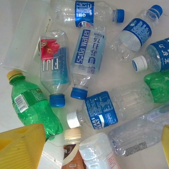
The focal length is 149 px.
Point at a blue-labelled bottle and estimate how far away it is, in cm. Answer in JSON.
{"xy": [106, 109], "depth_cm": 25.7}
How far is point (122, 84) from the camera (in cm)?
32.9
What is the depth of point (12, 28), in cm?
38.3
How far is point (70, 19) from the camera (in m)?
0.329
